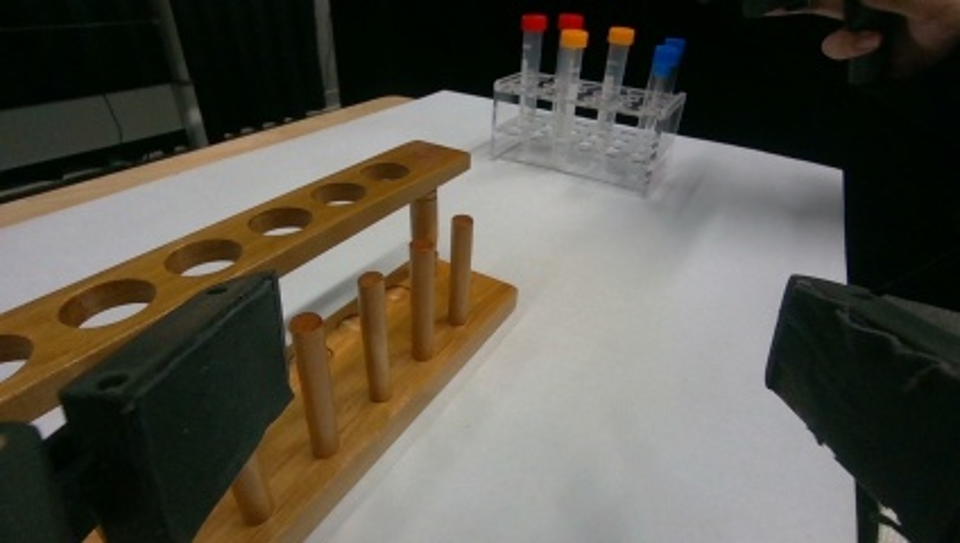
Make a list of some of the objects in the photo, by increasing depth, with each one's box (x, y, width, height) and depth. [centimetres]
wooden test tube rack: [0, 143, 516, 398]; 16.8 cm
blue-capped test tube: [643, 45, 36, 84]; 36.9 cm
blue-capped test tube: [552, 29, 37, 111]; 39.8 cm
clear plastic tube rack: [491, 72, 195, 125]; 42.5 cm
blue-capped test tube: [598, 27, 36, 113]; 42.6 cm
blue-capped test tube: [521, 14, 27, 113]; 43.4 cm
red-capped test tube: [557, 14, 27, 18]; 44.2 cm

